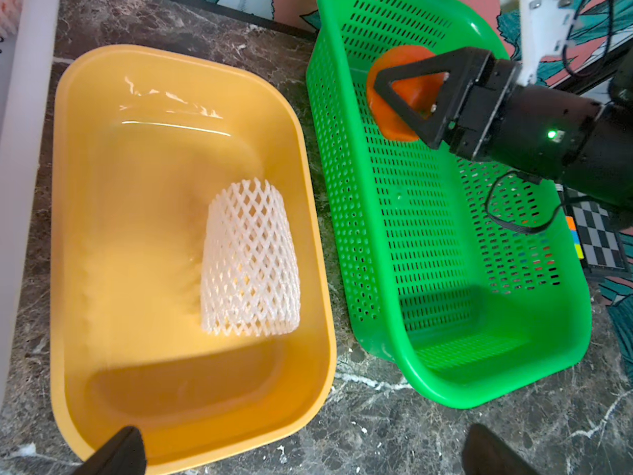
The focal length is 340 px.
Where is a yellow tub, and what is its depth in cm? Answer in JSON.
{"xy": [171, 126], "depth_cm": 28.8}
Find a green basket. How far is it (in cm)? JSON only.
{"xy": [466, 297], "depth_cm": 40.5}
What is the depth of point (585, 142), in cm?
22.9
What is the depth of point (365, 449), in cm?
30.0
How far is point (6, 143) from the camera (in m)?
0.146
